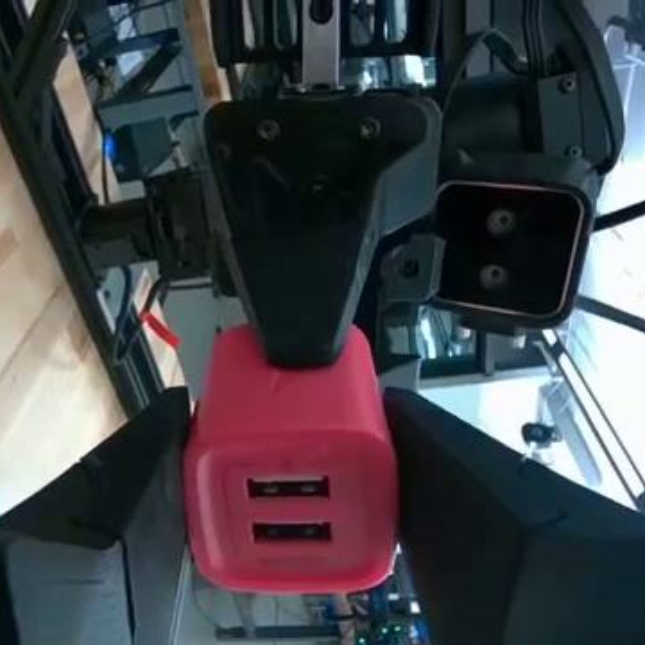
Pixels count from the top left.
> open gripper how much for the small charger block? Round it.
3 centimeters
